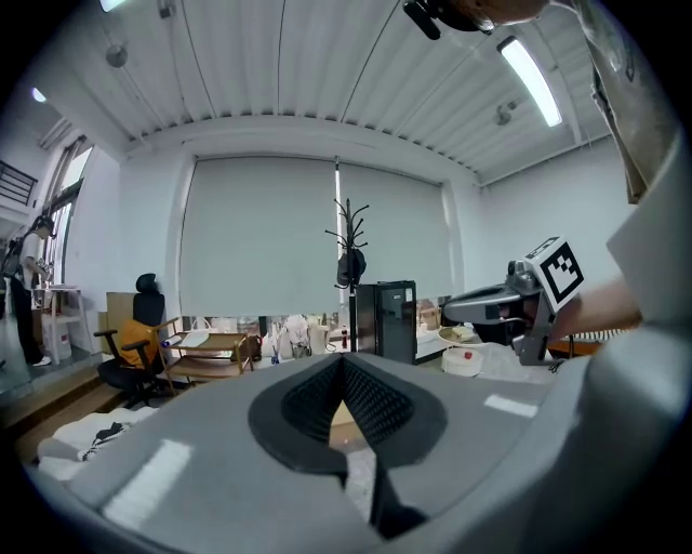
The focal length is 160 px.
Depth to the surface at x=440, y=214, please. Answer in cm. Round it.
It's roughly 232 centimetres from the lens.
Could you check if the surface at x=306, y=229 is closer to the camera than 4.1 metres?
Yes.
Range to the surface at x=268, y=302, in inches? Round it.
62 inches.
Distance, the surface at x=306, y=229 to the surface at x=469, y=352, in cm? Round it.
They're about 229 centimetres apart.
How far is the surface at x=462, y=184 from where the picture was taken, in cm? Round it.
It's about 228 centimetres away.
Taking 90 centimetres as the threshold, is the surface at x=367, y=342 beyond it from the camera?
Yes.
